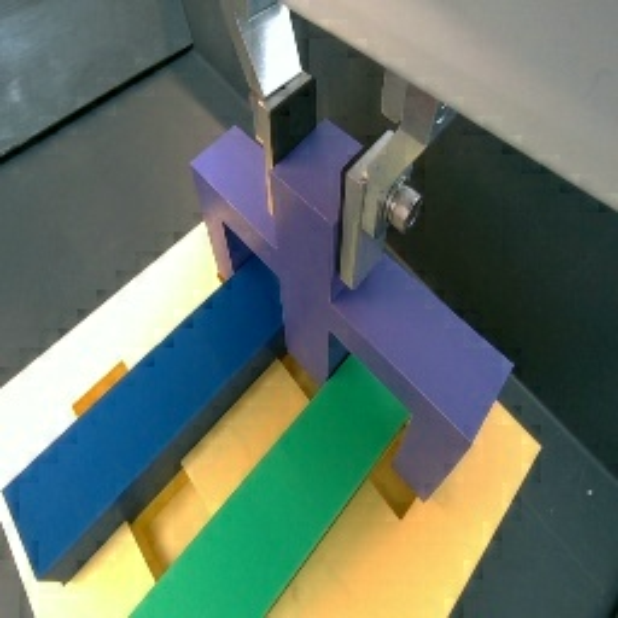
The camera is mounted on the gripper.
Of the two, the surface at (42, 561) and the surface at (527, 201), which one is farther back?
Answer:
surface at (527, 201)
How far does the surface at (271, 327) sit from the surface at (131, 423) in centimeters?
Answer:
8
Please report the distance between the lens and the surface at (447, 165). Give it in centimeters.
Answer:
26
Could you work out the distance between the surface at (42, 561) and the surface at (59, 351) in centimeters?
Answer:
10
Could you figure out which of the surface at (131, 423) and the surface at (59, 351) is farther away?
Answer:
surface at (59, 351)
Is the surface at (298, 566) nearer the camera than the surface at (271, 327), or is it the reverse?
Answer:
surface at (298, 566)
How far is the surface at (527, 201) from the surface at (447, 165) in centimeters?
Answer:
6
